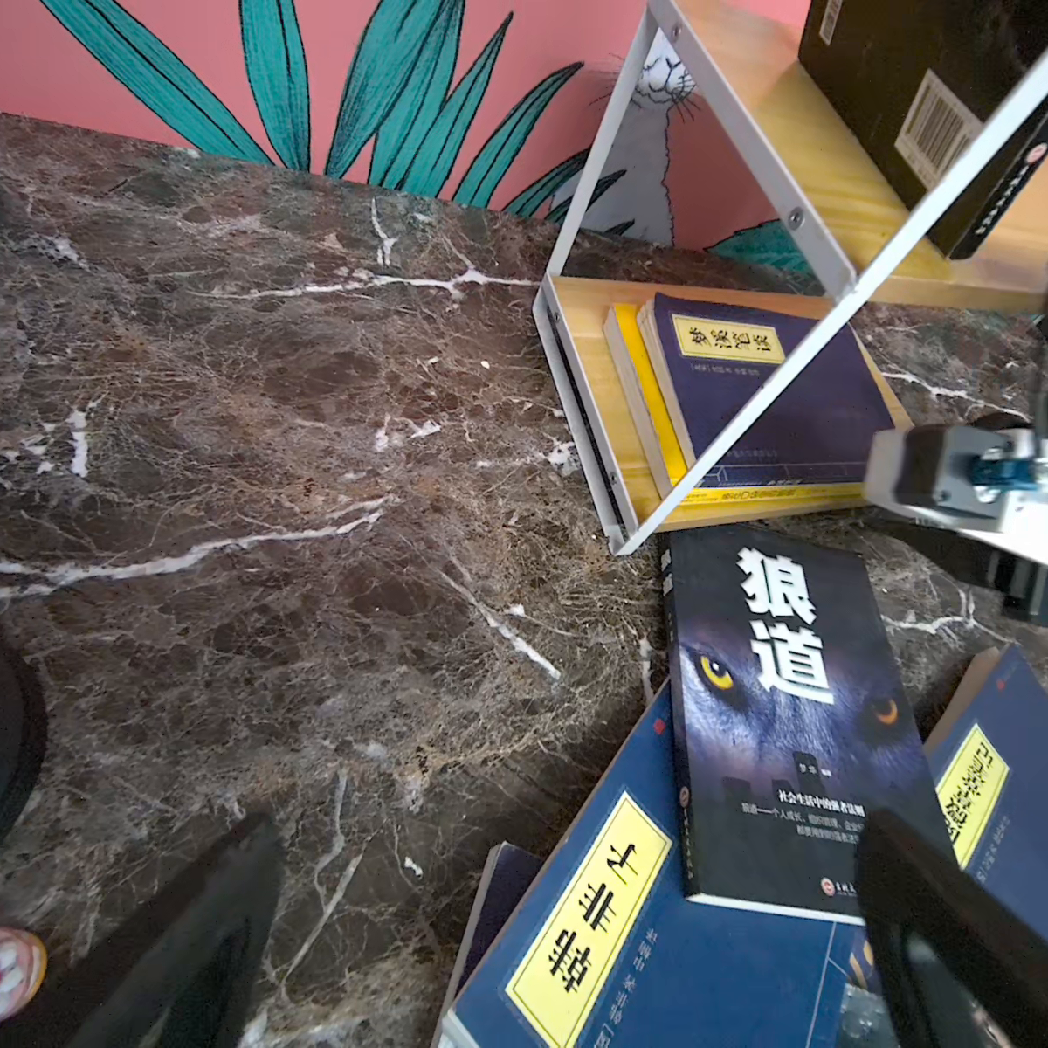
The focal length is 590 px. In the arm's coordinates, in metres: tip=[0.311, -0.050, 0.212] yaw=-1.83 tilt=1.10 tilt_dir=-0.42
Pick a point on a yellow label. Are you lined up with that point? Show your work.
Yellow label: pixel (566, 966)
Spot straight below the gripper: (413, 911)
Gap right in the image ≈ 0.055 m
Gap up in the image ≈ -0.019 m
Image right, in the arm's axes = (cos(yaw), sin(yaw)) = (cos(-1.83), sin(-1.83)) = (-0.256, -0.967)
Image up, in the arm's axes = (-sin(yaw), cos(yaw)) = (0.967, -0.256)
Move = gap right × image right + gap up × image up = 0.055 × (-0.256, -0.967) + (-0.019) × (0.967, -0.256) = (-0.032, -0.048) m
Target = tip + move = (0.311, -0.050) + (-0.032, -0.048) = (0.279, -0.098) m
Length of the move = √((-0.032)² + (-0.048)²) = 0.058 m
Lined up (within 0.02 m)? 0.058 ≥ 0.02, so no
